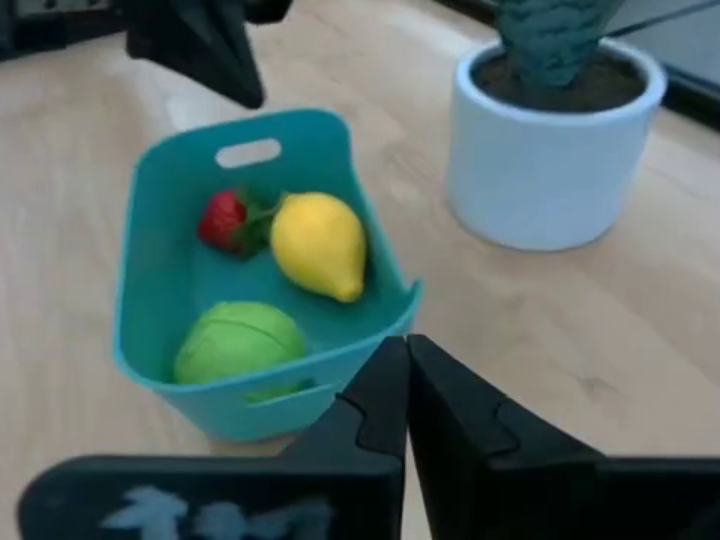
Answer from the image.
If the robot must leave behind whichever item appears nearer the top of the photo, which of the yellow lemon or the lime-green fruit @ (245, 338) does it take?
the lime-green fruit
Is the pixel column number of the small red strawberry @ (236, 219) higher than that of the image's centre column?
no
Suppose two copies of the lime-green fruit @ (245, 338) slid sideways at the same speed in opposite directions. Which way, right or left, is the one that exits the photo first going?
left
